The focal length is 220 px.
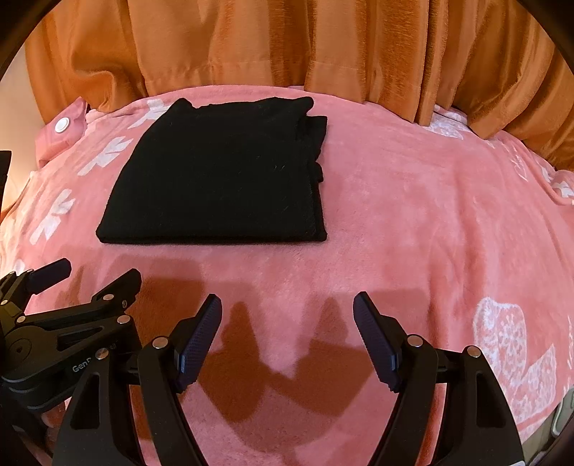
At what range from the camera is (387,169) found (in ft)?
0.798

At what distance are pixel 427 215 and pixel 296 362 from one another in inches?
7.74

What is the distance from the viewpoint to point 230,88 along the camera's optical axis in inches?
15.32

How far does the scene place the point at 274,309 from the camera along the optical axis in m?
0.149

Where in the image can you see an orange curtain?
(287, 47)

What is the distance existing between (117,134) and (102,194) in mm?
223

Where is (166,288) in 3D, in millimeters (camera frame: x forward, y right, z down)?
(152, -93, 38)

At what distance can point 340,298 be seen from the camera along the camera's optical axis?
15.4cm

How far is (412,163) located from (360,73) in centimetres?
21.5

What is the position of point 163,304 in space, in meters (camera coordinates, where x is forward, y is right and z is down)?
(0.145, -0.094, 0.049)

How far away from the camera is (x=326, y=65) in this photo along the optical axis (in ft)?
1.006

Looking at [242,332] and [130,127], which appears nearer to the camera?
[242,332]

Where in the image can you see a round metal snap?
(62, 124)

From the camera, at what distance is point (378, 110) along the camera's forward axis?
35.3cm

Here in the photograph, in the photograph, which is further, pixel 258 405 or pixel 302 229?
pixel 302 229

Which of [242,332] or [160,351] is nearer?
[160,351]

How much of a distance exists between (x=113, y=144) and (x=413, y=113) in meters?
0.594

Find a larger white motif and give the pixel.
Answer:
(509,355)

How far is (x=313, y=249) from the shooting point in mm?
175

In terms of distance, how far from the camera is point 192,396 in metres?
0.112
